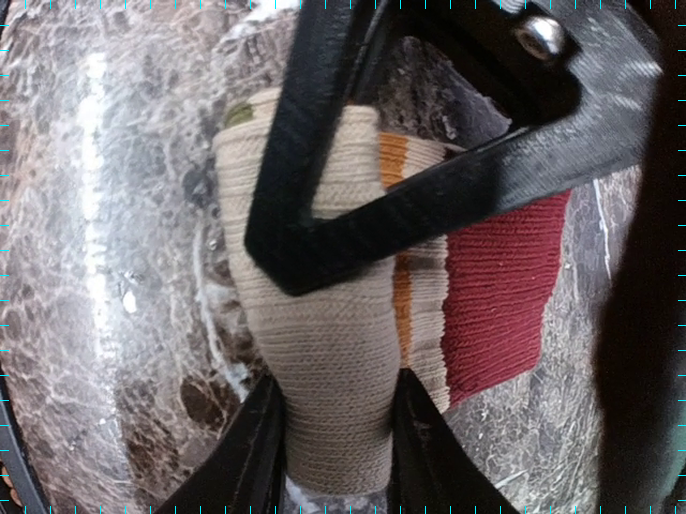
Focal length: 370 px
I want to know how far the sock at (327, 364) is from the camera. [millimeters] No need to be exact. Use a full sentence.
The distance between the lens and the sock at (327, 364) is 71 mm.

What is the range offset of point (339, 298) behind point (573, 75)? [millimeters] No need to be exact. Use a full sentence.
The offset in depth of point (339, 298) relative to point (573, 75) is 34 mm.

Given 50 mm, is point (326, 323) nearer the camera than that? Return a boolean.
False

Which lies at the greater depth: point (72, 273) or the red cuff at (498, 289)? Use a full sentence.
When point (72, 273) and the red cuff at (498, 289) are compared by camera distance, the farther is the red cuff at (498, 289).

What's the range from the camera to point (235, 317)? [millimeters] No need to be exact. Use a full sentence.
Measured from the camera, point (235, 317) is 89 mm away.

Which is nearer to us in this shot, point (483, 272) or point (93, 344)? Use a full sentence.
Comparing point (483, 272) and point (93, 344), the smaller distance from the camera belongs to point (93, 344).

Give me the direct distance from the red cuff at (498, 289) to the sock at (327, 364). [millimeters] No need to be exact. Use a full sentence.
The direct distance between the red cuff at (498, 289) and the sock at (327, 364) works out to 59 mm.

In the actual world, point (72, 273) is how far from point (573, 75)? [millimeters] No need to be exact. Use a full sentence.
Measured point to point, point (72, 273) and point (573, 75) are 105 mm apart.

